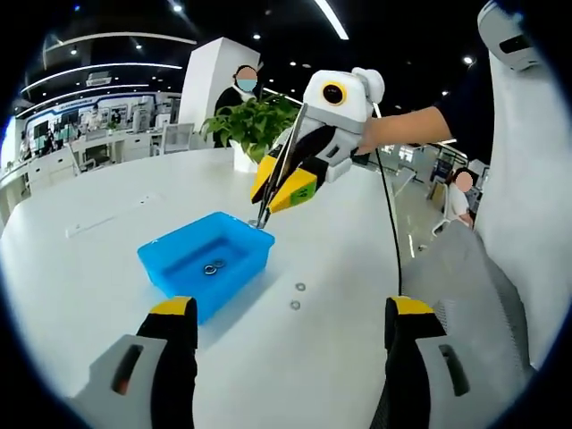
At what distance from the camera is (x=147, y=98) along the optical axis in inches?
144.10

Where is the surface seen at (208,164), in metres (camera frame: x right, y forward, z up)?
(-0.372, 0.790, 0.236)

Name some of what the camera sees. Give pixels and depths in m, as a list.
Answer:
- potted plant (255, 125): 0.583 m

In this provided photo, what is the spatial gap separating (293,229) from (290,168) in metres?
0.239

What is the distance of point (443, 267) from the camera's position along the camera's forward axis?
233mm

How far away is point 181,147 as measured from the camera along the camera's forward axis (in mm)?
2169

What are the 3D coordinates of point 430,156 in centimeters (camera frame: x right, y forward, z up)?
(438.5, 449.2, 185.8)

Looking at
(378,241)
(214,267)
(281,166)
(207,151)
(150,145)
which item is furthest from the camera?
(150,145)

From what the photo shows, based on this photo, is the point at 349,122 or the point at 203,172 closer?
the point at 349,122

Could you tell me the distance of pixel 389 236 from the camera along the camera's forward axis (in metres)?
0.467

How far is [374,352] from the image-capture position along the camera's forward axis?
0.565ft

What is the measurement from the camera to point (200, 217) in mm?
382

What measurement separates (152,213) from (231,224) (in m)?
0.221

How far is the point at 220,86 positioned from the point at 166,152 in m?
1.496

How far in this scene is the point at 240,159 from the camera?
28.77 inches

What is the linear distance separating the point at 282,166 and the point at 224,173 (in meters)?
0.602

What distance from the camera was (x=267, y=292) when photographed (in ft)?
0.805

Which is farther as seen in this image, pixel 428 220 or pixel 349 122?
pixel 428 220
